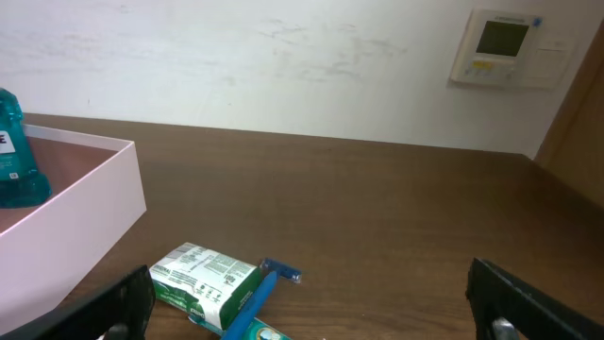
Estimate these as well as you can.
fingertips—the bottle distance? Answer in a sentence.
The distance separating the bottle from the fingertips is 0.394 m.
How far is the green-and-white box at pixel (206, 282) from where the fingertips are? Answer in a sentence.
The Euclidean distance from the gripper fingertips to the green-and-white box is 0.180 m.
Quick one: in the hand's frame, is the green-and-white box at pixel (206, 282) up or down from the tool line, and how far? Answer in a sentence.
The gripper's vertical error to the green-and-white box at pixel (206, 282), expressed in its own frame, is 0.116 m down.
